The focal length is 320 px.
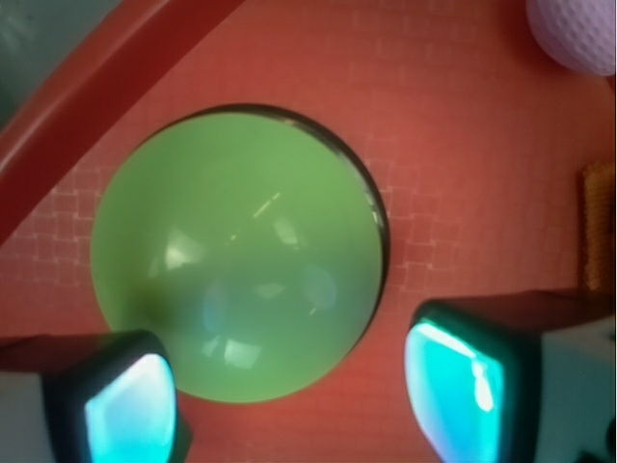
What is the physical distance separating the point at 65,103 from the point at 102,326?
7.4 cm

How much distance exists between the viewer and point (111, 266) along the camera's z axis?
0.244 ft

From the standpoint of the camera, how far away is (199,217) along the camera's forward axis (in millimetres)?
72

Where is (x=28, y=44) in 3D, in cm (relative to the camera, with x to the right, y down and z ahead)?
(-9.7, -7.0, 10.3)

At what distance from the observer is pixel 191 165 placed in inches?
2.82

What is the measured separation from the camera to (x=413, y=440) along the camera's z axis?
113 millimetres

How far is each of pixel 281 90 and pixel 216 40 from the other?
0.03 meters

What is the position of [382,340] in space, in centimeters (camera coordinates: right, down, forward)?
(3.1, 3.6, 10.9)

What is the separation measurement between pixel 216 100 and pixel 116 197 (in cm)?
4.7

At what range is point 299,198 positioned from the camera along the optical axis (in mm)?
72

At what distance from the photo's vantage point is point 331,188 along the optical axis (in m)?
0.07

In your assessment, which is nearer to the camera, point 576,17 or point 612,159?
point 576,17

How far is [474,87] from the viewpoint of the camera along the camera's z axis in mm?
100

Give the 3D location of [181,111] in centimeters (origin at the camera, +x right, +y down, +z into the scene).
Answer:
(-3.6, -4.0, 10.1)

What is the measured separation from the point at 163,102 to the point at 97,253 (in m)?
0.05

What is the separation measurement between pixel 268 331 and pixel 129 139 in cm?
7.7

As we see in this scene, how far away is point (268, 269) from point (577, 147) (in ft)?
0.38

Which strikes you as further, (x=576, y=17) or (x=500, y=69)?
(x=500, y=69)

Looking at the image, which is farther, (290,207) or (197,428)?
(197,428)

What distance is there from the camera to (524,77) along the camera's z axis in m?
0.10

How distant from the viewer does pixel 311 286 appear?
73mm
